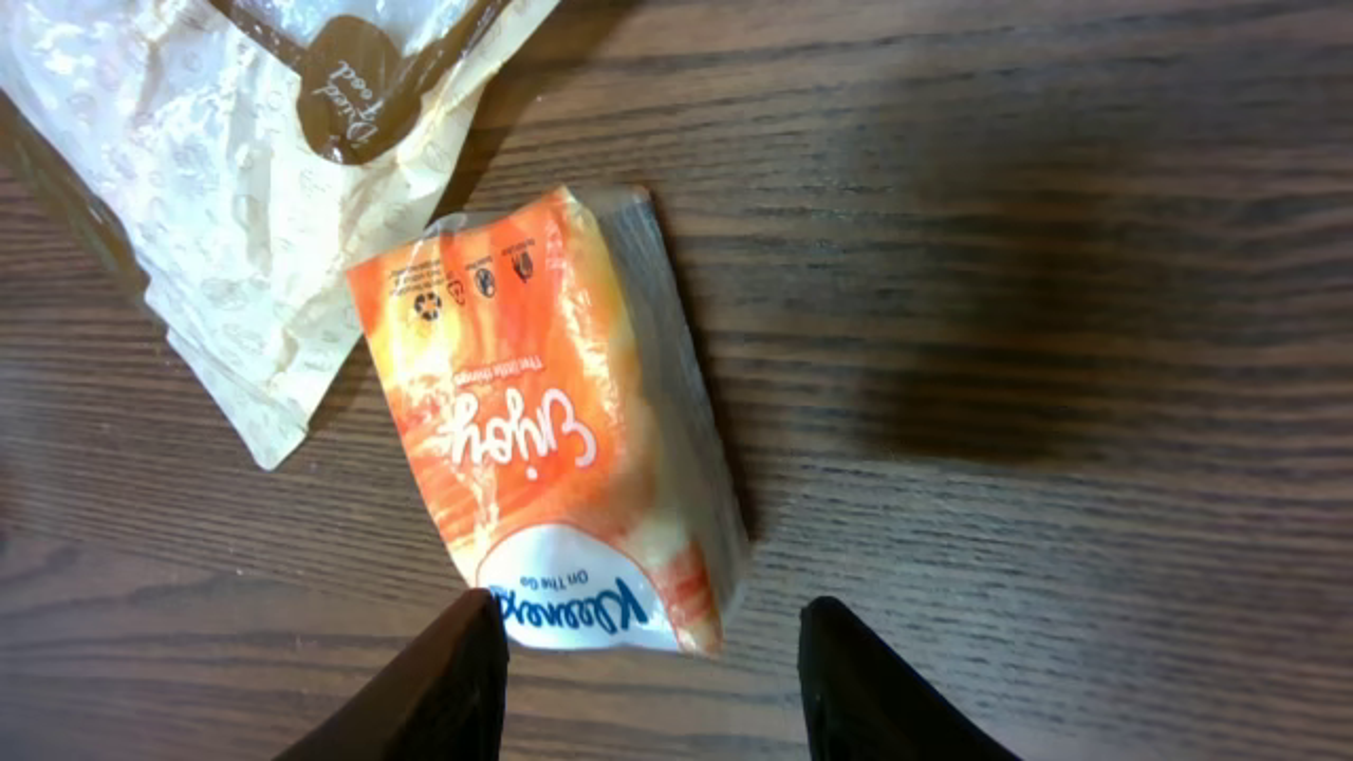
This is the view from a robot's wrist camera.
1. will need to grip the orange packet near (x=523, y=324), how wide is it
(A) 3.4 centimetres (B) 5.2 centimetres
(B) 5.2 centimetres
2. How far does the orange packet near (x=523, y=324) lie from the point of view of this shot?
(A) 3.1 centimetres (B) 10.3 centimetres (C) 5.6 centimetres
(B) 10.3 centimetres
